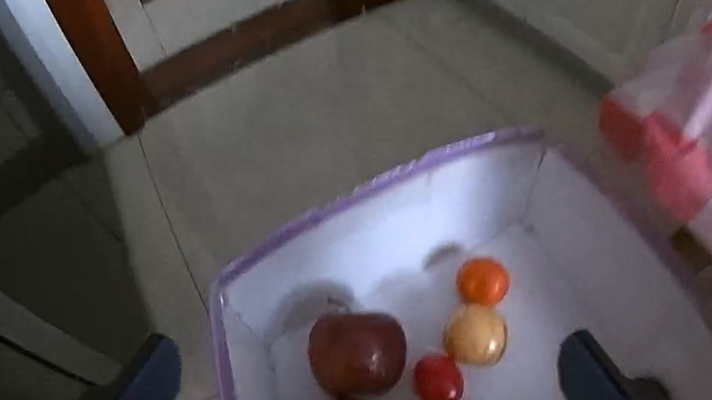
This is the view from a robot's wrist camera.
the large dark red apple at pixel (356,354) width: 6.3 centimeters
